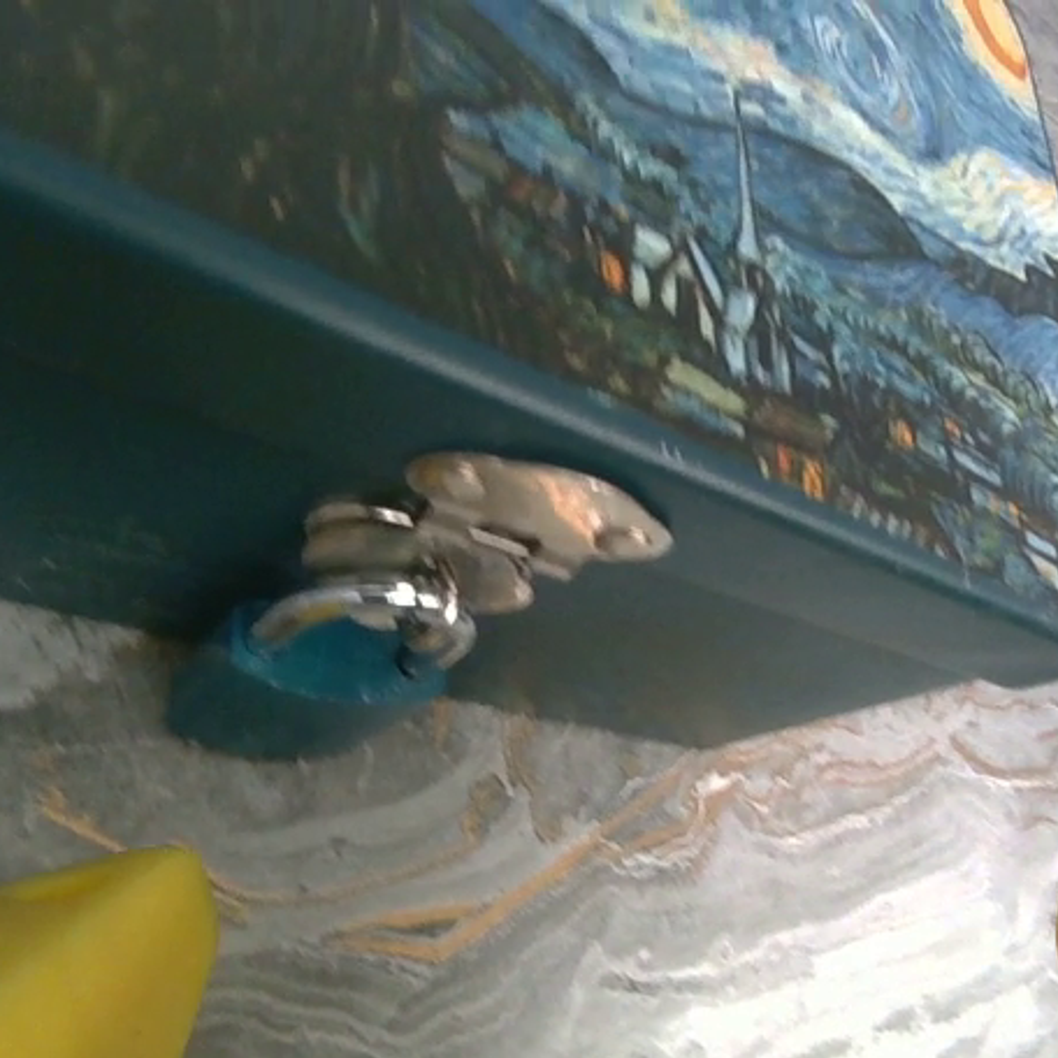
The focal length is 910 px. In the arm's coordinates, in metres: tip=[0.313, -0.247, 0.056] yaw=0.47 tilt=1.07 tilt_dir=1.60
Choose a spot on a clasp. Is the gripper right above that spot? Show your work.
Clasp: at (530, 516)
Going straight down, the gripper lands at: (448, 928)
Gap right in the image ≈ -0.027 m (measured parallel to the ground, though from here the point appears right of the landing spot)
Gap up in the image ≈ 0.026 m
Image right, in the arm's axes = (cos(yaw), sin(yaw)) = (cos(0.47), sin(0.47)) = (0.892, 0.453)
Image up, in the arm's axes = (-sin(yaw), cos(yaw)) = (-0.453, 0.892)
Move = gap right × image right + gap up × image up = -0.027 × (0.892, 0.453) + 0.026 × (-0.453, 0.892) = (-0.036, 0.011) m
New position = tip + move = (0.313, -0.247) + (-0.036, 0.011) = (0.277, -0.236) m
Length of the move = √((-0.036)² + 0.011²) = 0.038 m
Lined up (within 0.02 m)? 0.038 ≥ 0.02, so no
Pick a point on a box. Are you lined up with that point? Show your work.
Box: at (843, 302)
Going straight down, the gripper lands at: (448, 928)
Gap right in the image ≈ -0.001 m
Gap up in the image ≈ 0.054 m
Image right, in the arm's axes = (cos(yaw), sin(yaw)) = (cos(0.47), sin(0.47)) = (0.892, 0.453)
Image up, in the arm's axes = (-sin(yaw), cos(yaw)) = (-0.453, 0.892)
Move = gap right × image right + gap up × image up = -0.001 × (0.892, 0.453) + 0.054 × (-0.453, 0.892) = (-0.025, 0.048) m
New position = tip + move = (0.313, -0.247) + (-0.025, 0.048) = (0.288, -0.199) m
Length of the move = √((-0.025)² + 0.048²) = 0.054 m
Lined up (within 0.02 m)? 0.054 ≥ 0.02, so no
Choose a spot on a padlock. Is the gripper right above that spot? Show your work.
Padlock: at (309, 674)
Going straight down, the gripper lands at: (448, 928)
Gap right in the image ≈ -0.032 m
Gap up in the image ≈ 0.022 m
Image right, in the arm's axes = (cos(yaw), sin(yaw)) = (cos(0.47), sin(0.47)) = (0.892, 0.453)
Image up, in the arm's axes = (-sin(yaw), cos(yaw)) = (-0.453, 0.892)
Move = gap right × image right + gap up × image up = -0.032 × (0.892, 0.453) + 0.022 × (-0.453, 0.892) = (-0.039, 0.005) m
New position = tip + move = (0.313, -0.247) + (-0.039, 0.005) = (0.274, -0.242) m
Length of the move = √((-0.039)² + 0.005²) = 0.039 m
Lined up (within 0.02 m)? 0.039 ≥ 0.02, so no
